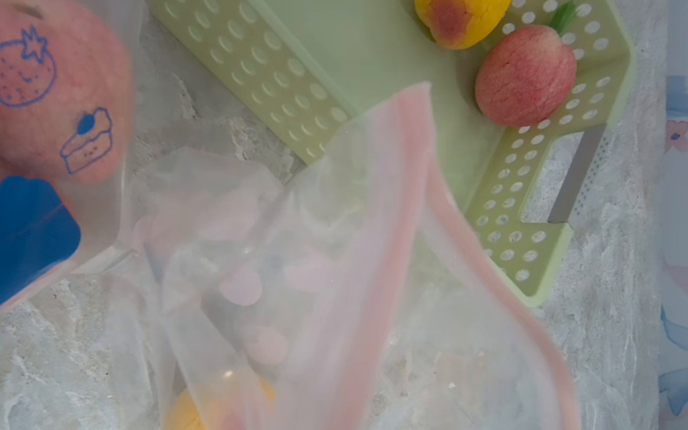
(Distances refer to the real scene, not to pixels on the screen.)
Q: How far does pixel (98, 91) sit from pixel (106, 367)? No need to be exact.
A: 14 centimeters.
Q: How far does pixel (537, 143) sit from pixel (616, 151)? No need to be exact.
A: 20 centimeters.
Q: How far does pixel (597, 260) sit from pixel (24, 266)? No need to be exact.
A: 51 centimeters.
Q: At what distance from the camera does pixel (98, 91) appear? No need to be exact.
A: 13 centimeters.
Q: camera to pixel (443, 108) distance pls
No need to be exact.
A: 35 centimeters.
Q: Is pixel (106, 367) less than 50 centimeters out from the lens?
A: Yes.
